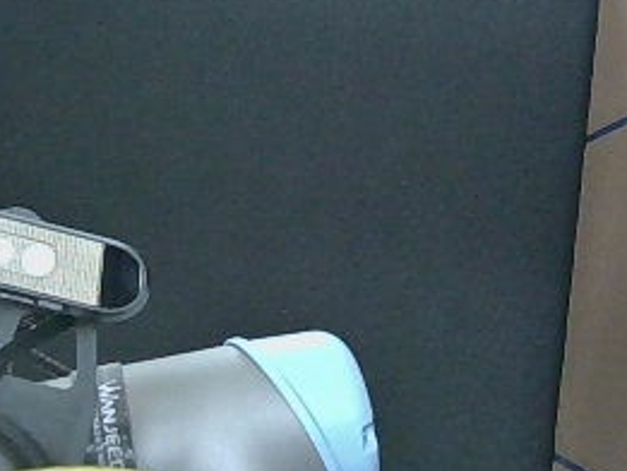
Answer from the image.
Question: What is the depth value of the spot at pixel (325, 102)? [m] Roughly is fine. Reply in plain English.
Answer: The spot at pixel (325, 102) is at a depth of 1.4 m.

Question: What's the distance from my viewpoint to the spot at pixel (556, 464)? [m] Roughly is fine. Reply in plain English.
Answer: The camera is separated from the spot at pixel (556, 464) by 1.4 m.

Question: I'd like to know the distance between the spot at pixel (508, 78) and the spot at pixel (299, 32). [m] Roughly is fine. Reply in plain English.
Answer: Between the spot at pixel (508, 78) and the spot at pixel (299, 32), the distance is 0.3 m.

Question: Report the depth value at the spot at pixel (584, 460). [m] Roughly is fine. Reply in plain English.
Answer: The scene depth at the spot at pixel (584, 460) is 1.2 m.

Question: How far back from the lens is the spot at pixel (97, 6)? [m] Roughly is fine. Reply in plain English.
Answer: Seen from the camera, the spot at pixel (97, 6) lies at a depth of 1.4 m.

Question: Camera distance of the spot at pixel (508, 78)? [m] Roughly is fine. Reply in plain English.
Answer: The spot at pixel (508, 78) appears at a camera distance of 1.4 m.

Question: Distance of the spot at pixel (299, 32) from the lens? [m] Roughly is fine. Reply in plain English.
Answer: The spot at pixel (299, 32) is at a depth of 1.4 m.

